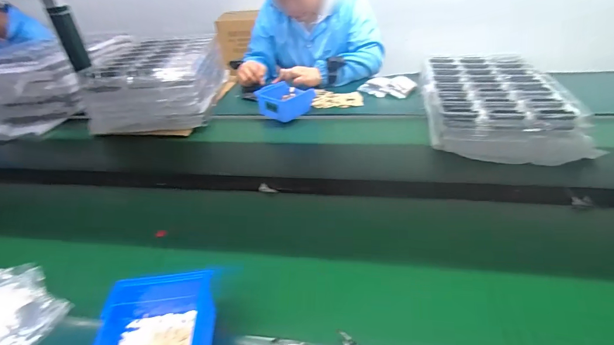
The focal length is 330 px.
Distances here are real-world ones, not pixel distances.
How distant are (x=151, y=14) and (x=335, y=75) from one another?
1.12 m

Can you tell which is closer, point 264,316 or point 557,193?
point 264,316

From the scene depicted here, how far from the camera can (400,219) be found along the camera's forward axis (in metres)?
0.80

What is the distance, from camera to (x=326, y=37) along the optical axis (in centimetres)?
123.3

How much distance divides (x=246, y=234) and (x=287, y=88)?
0.45 meters

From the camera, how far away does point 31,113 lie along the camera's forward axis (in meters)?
1.09

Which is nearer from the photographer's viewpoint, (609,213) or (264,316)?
(264,316)

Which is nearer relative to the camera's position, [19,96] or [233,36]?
[19,96]

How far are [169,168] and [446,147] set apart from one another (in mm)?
657

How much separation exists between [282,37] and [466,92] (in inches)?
29.21

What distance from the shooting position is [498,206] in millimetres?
682

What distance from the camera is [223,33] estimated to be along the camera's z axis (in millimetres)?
1989

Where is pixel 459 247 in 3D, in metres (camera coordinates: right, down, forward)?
(0.342, 0.167, 0.744)

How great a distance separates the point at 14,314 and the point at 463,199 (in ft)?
2.67

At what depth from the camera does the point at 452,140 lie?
0.74 m

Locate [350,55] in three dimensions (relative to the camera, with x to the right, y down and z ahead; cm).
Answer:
(14.3, -38.3, 109.3)

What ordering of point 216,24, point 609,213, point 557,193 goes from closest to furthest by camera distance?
point 557,193 → point 609,213 → point 216,24

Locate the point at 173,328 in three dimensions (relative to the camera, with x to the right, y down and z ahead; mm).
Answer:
(-167, 196, 417)

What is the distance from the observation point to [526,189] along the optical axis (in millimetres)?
627

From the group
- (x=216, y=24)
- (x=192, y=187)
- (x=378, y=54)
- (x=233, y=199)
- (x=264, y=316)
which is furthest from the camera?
(x=216, y=24)

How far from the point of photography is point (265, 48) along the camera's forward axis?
52.64 inches

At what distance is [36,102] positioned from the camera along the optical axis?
1.06 meters

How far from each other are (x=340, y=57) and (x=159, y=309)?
894 millimetres
